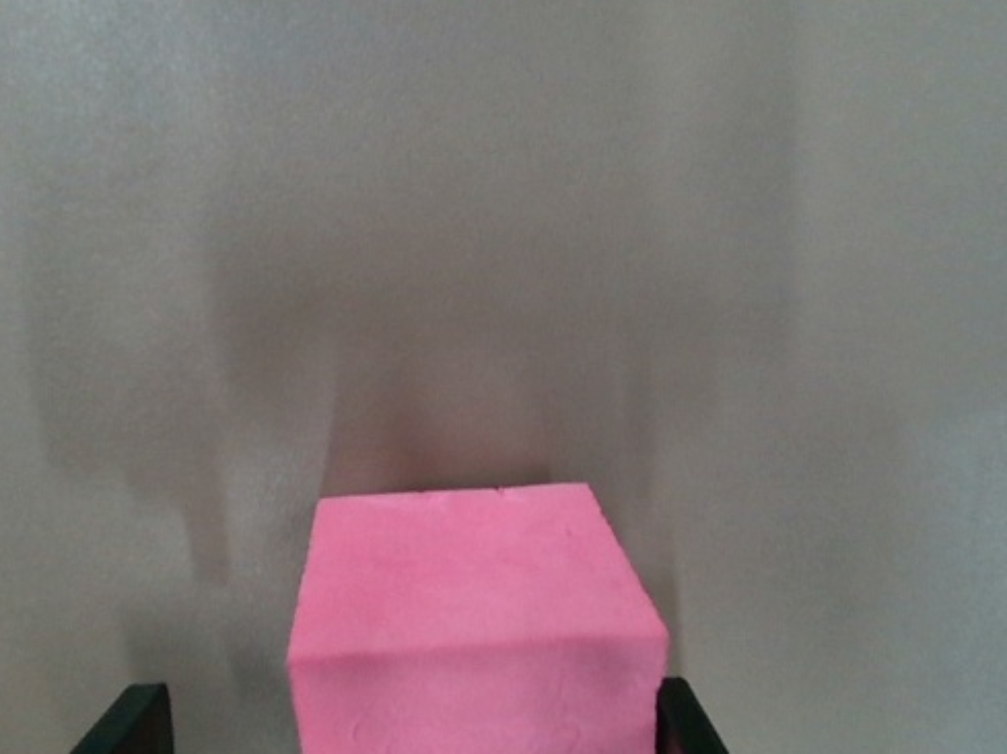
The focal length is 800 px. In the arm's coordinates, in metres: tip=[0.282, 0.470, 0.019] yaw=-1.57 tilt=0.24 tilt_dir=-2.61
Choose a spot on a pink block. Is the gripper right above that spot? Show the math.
Pink block: pixel (478, 656)
Spot straight below the gripper: (409, 693)
Gap right in the image ≈ 0.009 m
Gap up in the image ≈ 0.033 m
Image right, in the arm's axes = (cos(yaw), sin(yaw)) = (cos(-1.57), sin(-1.57)) = (0.001, -1.000)
Image up, in the arm's axes = (-sin(yaw), cos(yaw)) = (1.000, 0.001)
Move = gap right × image right + gap up × image up = 0.009 × (0.001, -1.000) + 0.033 × (1.000, 0.001) = (0.033, -0.009) m
Target = tip + move = (0.282, 0.470) + (0.033, -0.009) = (0.315, 0.461) m
Length of the move = √(0.033² + (-0.009)²) = 0.034 m
Lined up (within 0.02 m)? 0.034 ≥ 0.02, so no
